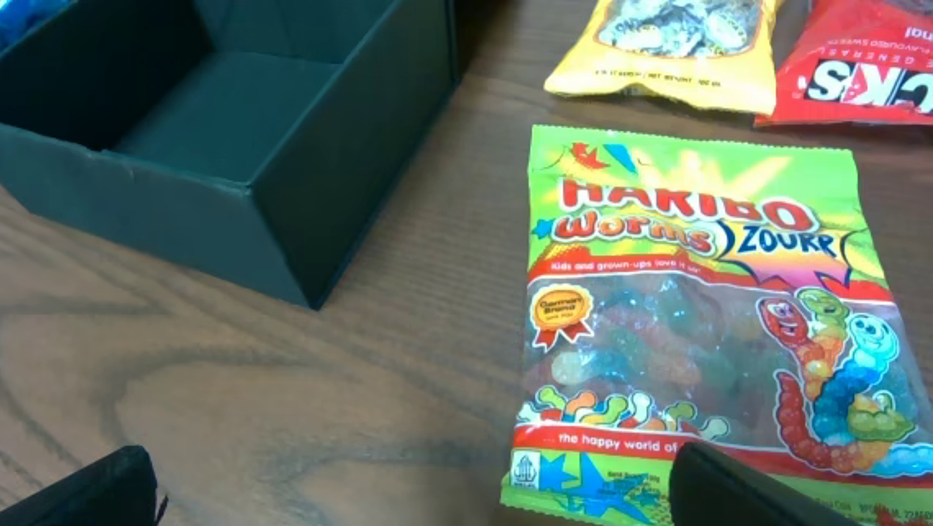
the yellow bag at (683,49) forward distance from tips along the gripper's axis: 23.0cm.
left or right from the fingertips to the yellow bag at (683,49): Right.
